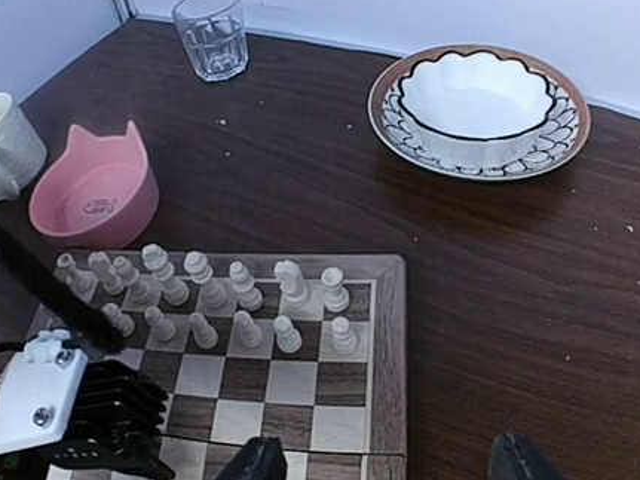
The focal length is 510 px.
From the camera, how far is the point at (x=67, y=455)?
0.152 m
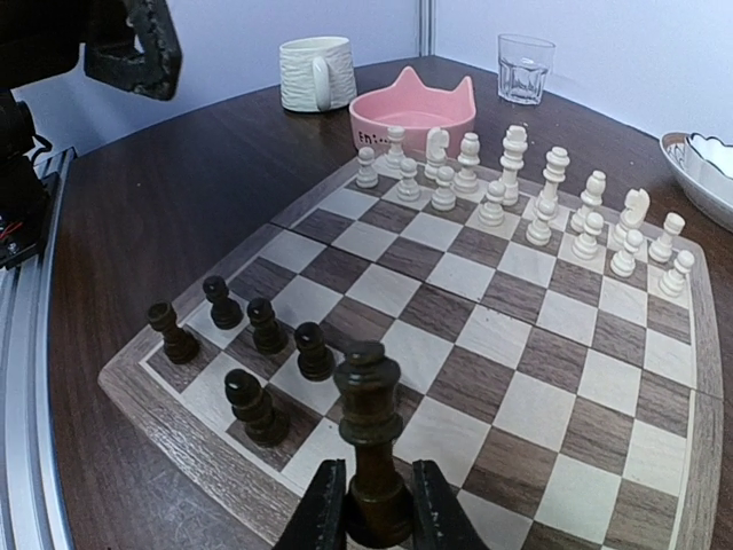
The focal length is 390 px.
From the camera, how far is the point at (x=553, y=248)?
0.220 m
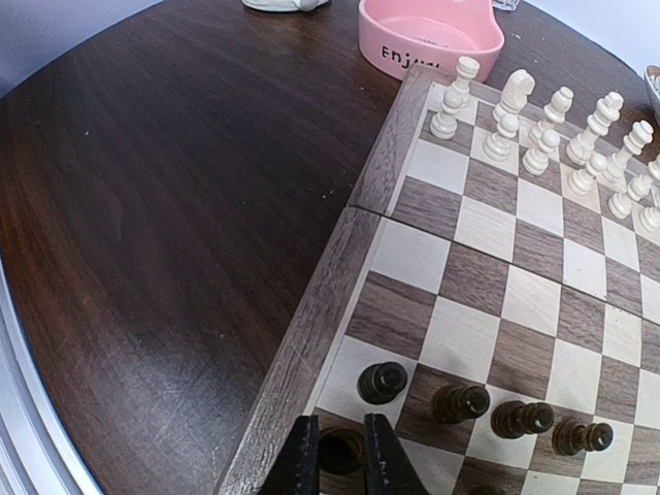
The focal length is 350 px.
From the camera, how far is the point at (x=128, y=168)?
0.200 m
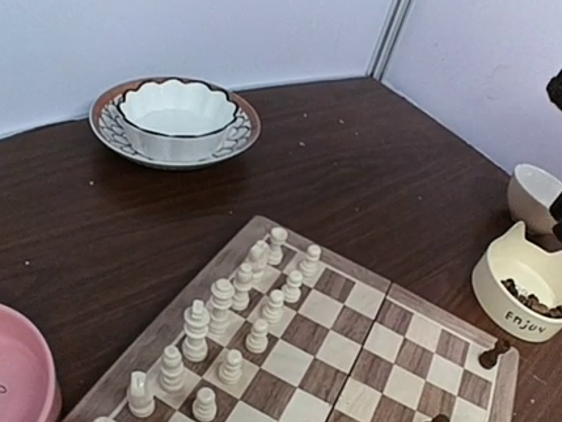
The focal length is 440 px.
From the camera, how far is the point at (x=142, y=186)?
0.456 m
